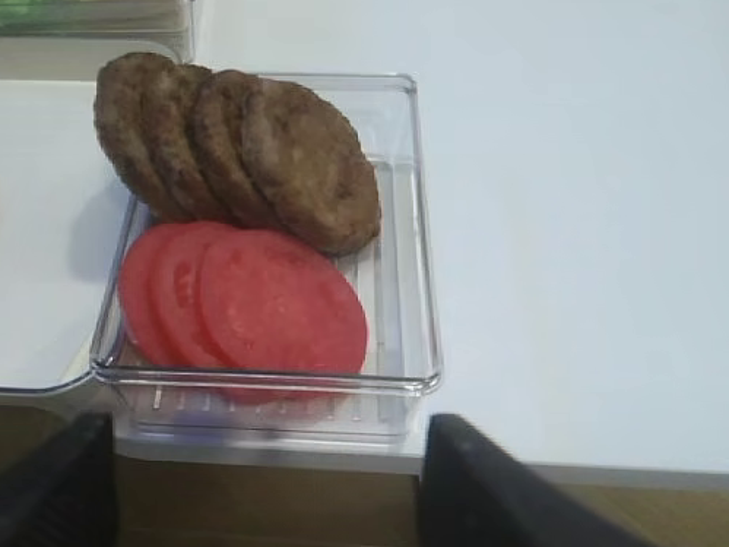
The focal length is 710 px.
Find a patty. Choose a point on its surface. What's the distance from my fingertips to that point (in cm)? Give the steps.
Where the fingertips would meet: pixel (268, 465), depth: about 12.2 cm
Patty: pixel (304, 158), depth: about 33.9 cm
Forward = object depth - fingertip depth = 33.9 - 12.2 = 21.7 cm
Right of the fingertips: about 1.6 cm
Down from the fingertips: about -10.1 cm
Straight-line distance = sqrt(forward^2 + right^2 + down^2) = sqrt(21.7^2 + 1.6^2 + (-10.1)^2) = 24.0 cm
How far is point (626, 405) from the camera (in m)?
0.31
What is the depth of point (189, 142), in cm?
32.2
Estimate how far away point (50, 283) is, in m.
0.35
